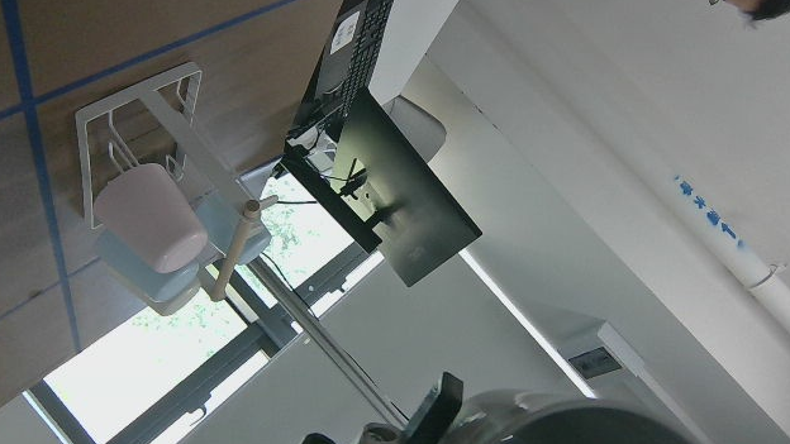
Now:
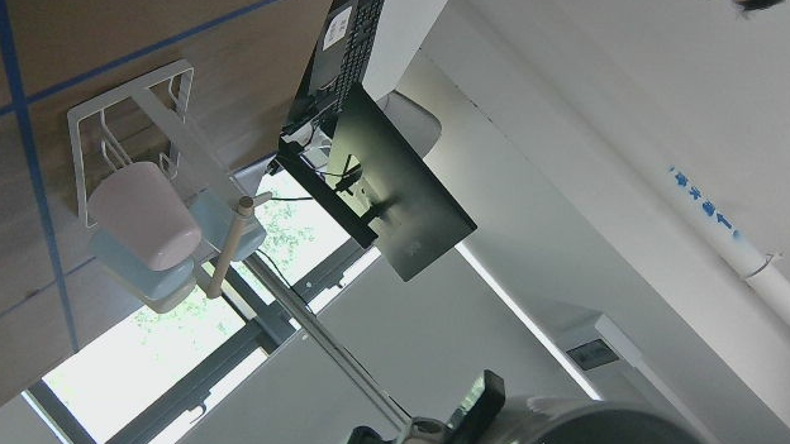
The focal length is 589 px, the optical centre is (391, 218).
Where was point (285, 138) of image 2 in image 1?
[290, 142]
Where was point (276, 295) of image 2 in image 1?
[279, 298]
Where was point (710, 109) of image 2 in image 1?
[716, 118]
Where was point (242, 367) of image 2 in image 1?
[243, 370]
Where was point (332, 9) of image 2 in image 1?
[340, 13]
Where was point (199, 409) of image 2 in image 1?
[199, 411]
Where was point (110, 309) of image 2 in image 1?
[113, 310]
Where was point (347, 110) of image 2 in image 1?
[353, 115]
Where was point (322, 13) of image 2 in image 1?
[330, 17]
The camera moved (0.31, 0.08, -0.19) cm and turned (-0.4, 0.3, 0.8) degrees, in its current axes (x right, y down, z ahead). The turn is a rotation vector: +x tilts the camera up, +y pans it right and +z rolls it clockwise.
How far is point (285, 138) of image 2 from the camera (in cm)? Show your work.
In image 1: (290, 142)
Lens distortion: small
Without the rotation = (290, 142) rotated by (0.4, -0.3, -0.8) degrees = (286, 139)
Disparity in x = 286 - 285 = 1 px, too small to triangulate
Estimated depth ≈ 137.9 cm
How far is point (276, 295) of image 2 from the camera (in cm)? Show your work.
In image 1: (279, 298)
Lens distortion: small
Without the rotation = (279, 298) rotated by (0.4, -0.3, -0.8) degrees = (277, 295)
Disparity in x = 277 - 276 = 1 px, too small to triangulate
Estimated depth ≈ 131.2 cm
